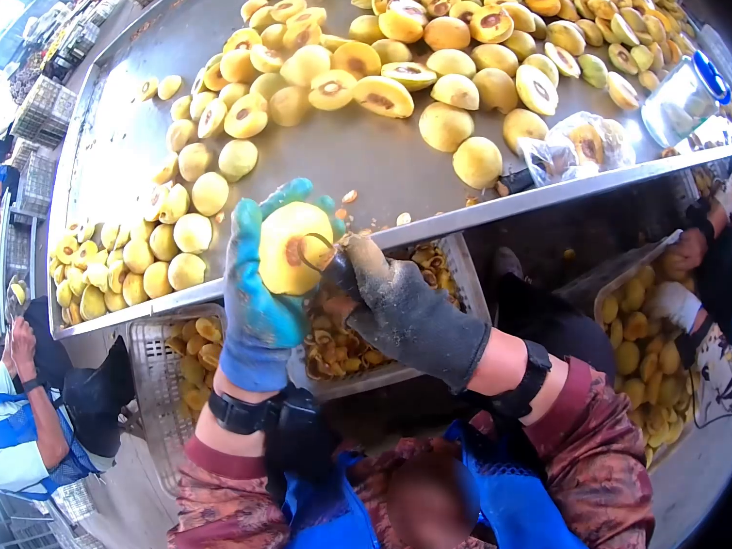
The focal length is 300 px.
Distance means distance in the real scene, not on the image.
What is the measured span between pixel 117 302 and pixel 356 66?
0.57 metres

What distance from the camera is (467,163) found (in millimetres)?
318

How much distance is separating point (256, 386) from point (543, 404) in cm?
23.4

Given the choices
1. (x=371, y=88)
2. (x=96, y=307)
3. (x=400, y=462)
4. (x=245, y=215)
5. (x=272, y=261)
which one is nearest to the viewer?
(x=245, y=215)

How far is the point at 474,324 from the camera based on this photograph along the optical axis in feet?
0.72

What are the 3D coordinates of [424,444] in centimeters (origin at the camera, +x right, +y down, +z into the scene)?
(7.1, 19.1, 29.4)

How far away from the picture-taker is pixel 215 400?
22.4 centimetres

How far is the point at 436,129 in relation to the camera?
32.3cm

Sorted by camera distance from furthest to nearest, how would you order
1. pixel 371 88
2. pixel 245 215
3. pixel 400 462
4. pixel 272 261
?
pixel 371 88 > pixel 400 462 > pixel 272 261 > pixel 245 215

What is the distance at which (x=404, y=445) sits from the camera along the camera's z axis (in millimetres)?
298

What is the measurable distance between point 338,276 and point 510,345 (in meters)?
0.15

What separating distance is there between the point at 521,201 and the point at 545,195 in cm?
3.2

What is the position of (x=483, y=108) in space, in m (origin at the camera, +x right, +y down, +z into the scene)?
(0.161, -0.212, 0.325)

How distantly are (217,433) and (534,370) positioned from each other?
27.3 cm

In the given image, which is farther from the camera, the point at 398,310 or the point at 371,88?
the point at 371,88

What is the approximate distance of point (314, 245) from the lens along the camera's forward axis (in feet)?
0.80

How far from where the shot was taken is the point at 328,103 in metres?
0.35

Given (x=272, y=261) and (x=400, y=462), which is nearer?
(x=272, y=261)

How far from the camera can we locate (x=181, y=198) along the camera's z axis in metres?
0.38

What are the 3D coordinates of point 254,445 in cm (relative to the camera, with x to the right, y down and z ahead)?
(-10.2, 16.8, 24.0)

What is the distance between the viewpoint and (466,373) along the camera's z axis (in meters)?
0.20

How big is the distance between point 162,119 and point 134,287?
14.94 inches
